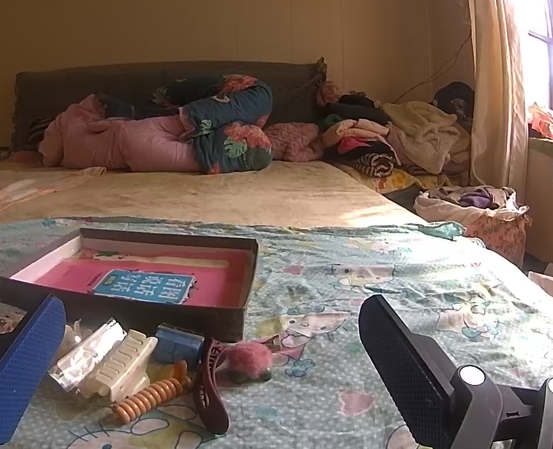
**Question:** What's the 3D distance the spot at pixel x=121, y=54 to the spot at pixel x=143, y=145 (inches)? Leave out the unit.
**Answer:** 50.3

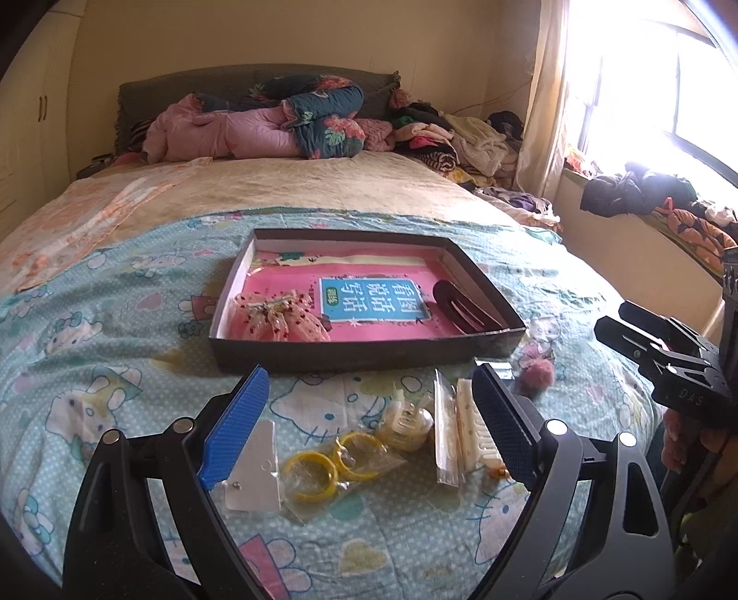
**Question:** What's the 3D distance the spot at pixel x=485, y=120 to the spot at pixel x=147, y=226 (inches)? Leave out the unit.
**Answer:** 95.7

